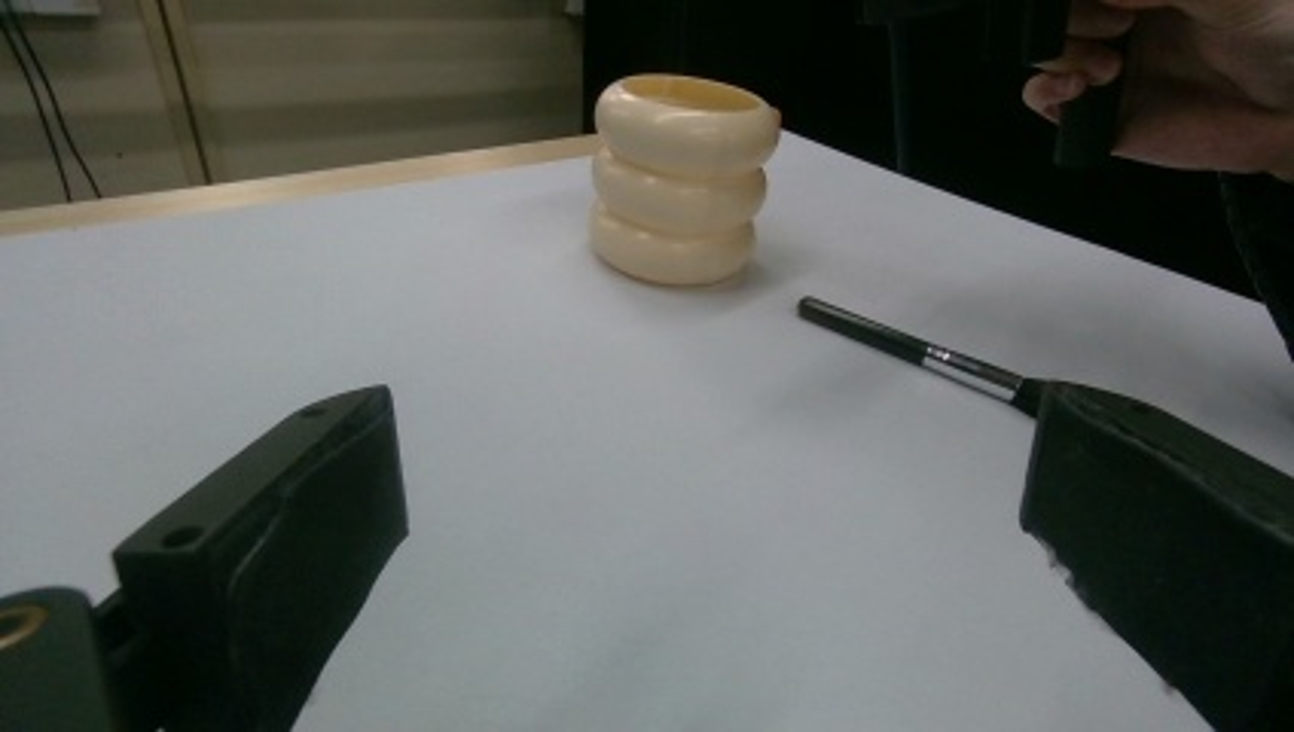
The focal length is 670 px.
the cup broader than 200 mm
No.
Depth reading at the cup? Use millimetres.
332 mm.
